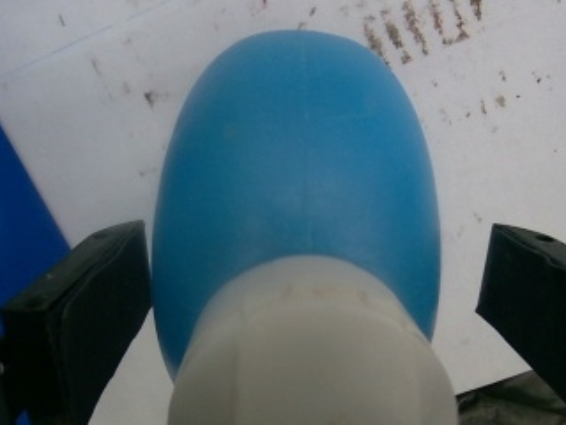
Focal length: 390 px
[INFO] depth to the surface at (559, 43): 21.1 centimetres
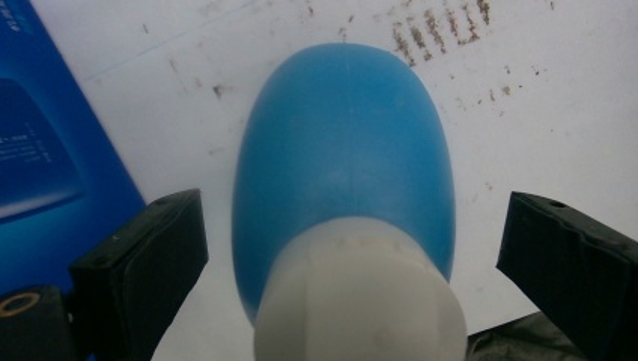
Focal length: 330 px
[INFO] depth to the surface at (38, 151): 16.5 centimetres
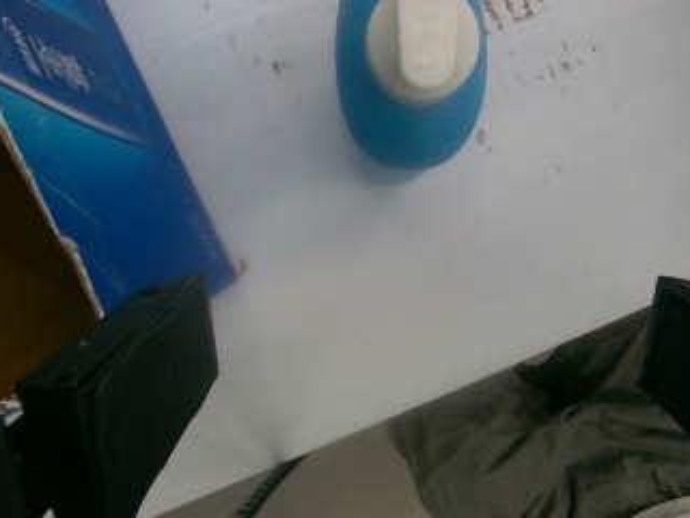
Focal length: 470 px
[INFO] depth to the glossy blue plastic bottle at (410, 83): 12.7 centimetres
